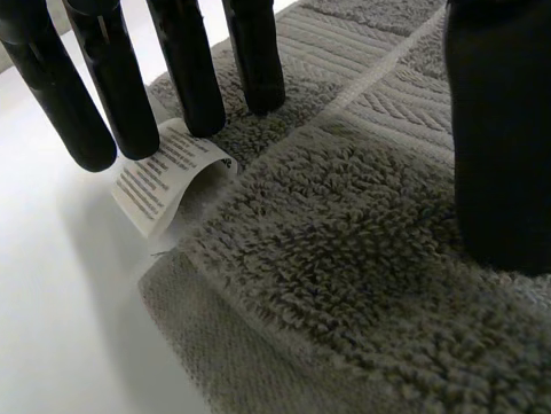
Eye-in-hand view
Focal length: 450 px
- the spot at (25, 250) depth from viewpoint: 17.8 cm
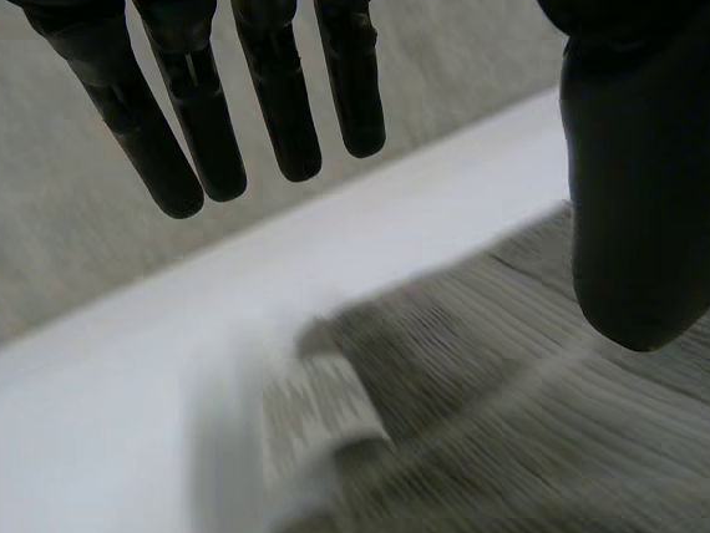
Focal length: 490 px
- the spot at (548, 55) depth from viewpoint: 60.5 cm
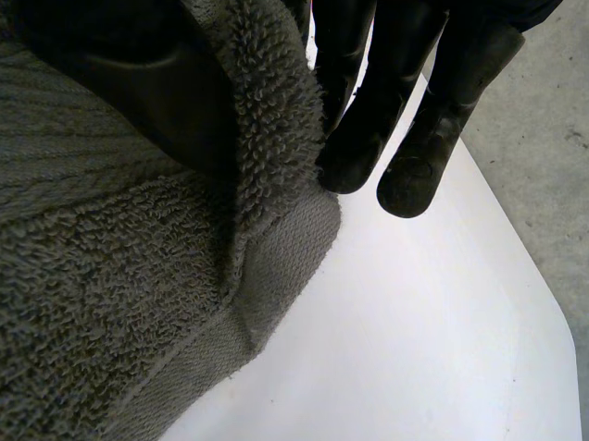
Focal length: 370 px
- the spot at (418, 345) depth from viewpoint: 20.4 cm
